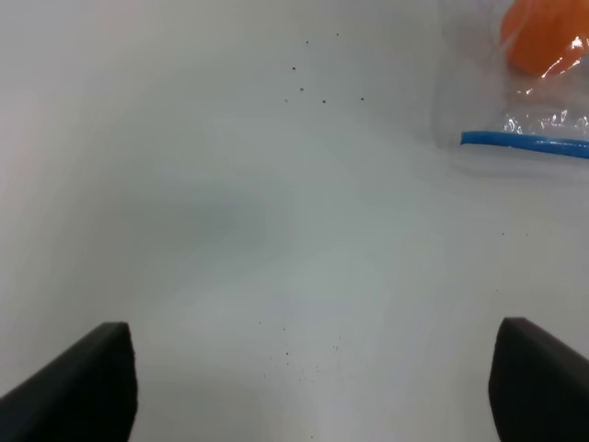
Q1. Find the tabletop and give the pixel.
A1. (229, 229)

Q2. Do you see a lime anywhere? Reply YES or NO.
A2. NO.

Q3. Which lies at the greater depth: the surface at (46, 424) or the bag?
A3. Looking at the surface at (46, 424) and the bag, the one further back is the bag.

